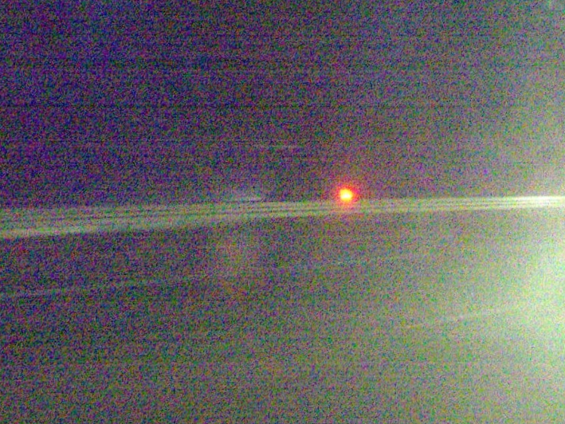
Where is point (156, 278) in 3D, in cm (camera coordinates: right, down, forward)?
(-153, 78, 1002)

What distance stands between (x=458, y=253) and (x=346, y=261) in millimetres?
2215

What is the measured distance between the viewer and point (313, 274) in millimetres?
10225

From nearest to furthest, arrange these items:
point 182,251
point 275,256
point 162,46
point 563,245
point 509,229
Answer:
point 275,256 → point 182,251 → point 563,245 → point 509,229 → point 162,46

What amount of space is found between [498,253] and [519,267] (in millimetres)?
1348

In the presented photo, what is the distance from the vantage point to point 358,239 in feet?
49.5

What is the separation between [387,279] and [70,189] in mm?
63837

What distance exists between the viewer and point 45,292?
897cm

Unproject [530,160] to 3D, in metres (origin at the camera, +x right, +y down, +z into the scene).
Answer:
(18.94, -3.76, 58.76)

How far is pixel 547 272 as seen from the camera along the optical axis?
10.3 meters

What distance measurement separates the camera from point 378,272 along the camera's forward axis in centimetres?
1026

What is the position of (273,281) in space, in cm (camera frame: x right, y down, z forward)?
(-8, 78, 945)

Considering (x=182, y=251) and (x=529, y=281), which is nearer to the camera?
(x=529, y=281)

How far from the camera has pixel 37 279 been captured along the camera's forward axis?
969cm

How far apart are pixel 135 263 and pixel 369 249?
12.0 feet

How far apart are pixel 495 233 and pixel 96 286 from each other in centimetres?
927

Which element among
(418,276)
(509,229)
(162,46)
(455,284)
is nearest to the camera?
(455,284)

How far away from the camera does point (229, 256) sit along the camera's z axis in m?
12.1

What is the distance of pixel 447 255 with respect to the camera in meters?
12.2

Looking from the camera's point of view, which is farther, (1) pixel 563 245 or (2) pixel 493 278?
(1) pixel 563 245

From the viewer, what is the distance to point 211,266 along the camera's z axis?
11001 mm

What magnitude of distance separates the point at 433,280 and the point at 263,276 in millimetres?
2116

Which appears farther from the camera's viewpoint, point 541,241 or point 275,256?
point 541,241
